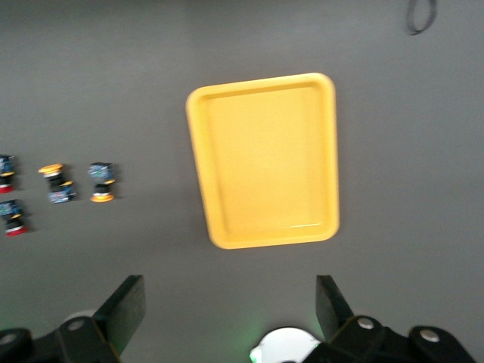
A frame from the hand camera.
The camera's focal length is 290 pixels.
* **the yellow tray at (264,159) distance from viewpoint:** 591 millimetres
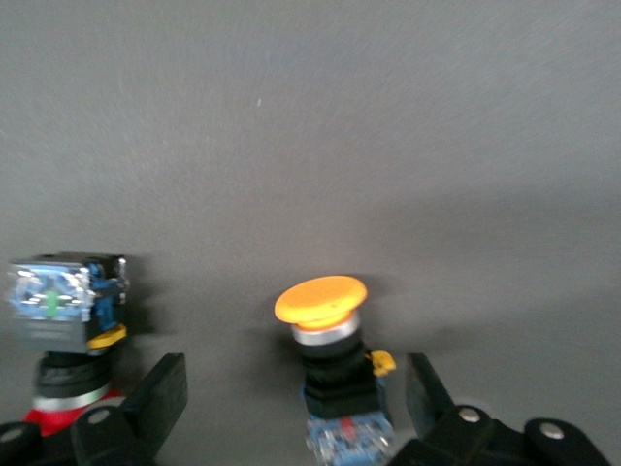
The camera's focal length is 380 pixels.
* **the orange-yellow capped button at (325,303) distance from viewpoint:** 153 millimetres
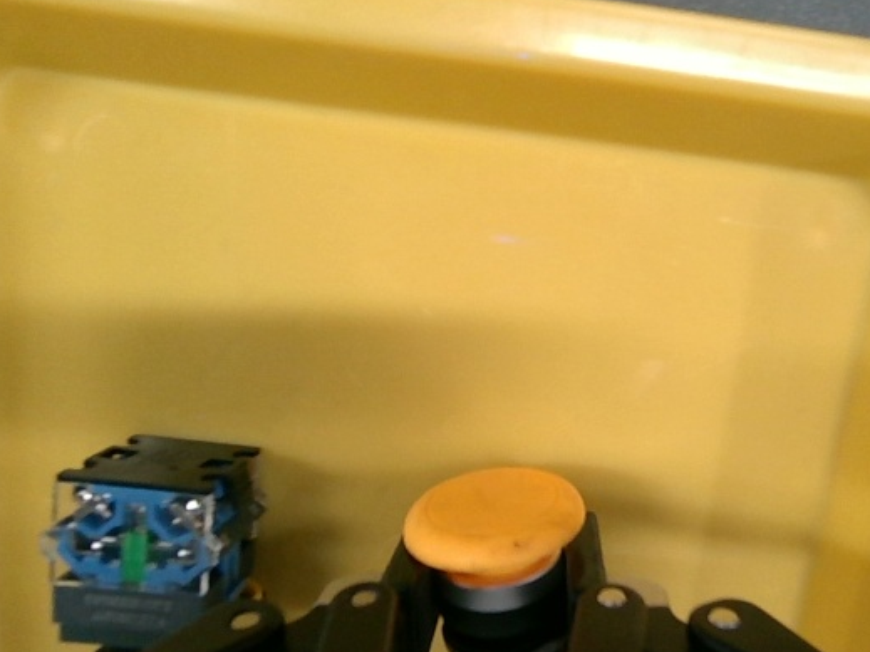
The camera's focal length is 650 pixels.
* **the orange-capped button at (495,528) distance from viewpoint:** 132 millimetres
